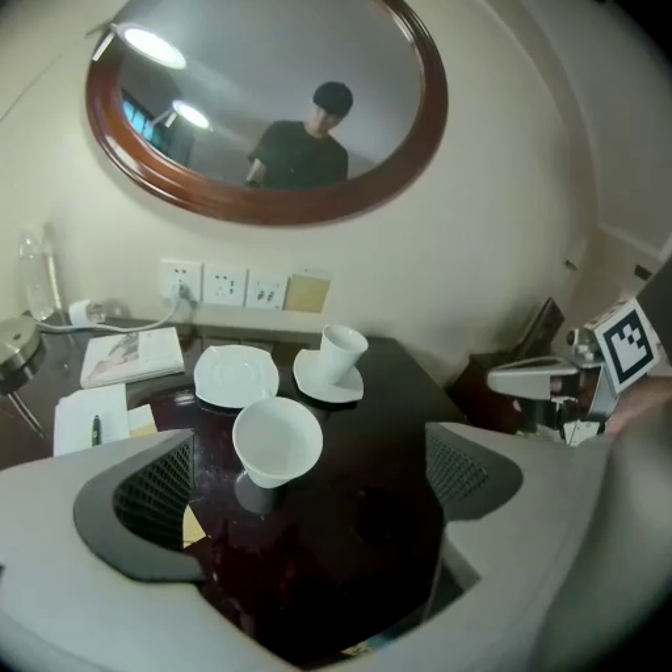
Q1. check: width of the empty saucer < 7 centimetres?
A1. no

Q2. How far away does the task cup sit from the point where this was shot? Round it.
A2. I'd estimate 21 centimetres.

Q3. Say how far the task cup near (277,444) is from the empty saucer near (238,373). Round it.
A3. Estimated: 16 centimetres.

